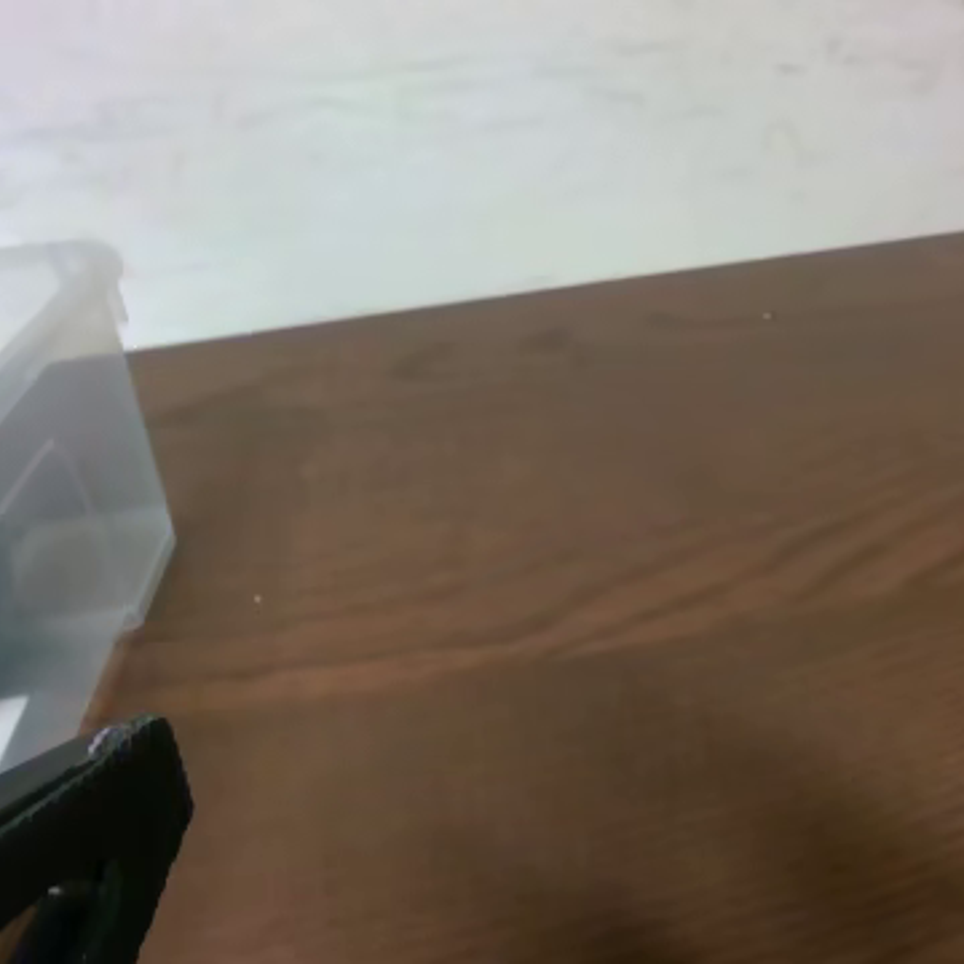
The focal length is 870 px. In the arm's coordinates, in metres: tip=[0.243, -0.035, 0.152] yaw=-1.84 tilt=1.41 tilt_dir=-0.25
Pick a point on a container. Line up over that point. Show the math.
Container: pixel (9, 539)
Going straight down, the gripper lands: below the picture
Gap right in the picture ≈ -0.190 m
Gap up in the picture ≈ 0.151 m
Picture right, in the arm's axes = (cos(yaw), sin(yaw)) = (cos(-1.84), sin(-1.84)) = (-0.266, -0.964)
Picture up, in the arm's axes = (-sin(yaw), cos(yaw)) = (0.964, -0.266)
Move = gap right × picture right + gap up × picture up = -0.190 × (-0.266, -0.964) + 0.151 × (0.964, -0.266) = (0.196, 0.143) m
New position = tip + move = (0.243, -0.035) + (0.196, 0.143) = (0.439, 0.108) m
Length of the move = √(0.196² + 0.143²) = 0.243 m
Lined up already (within 0.02 m)? 0.243 ≥ 0.02, so no
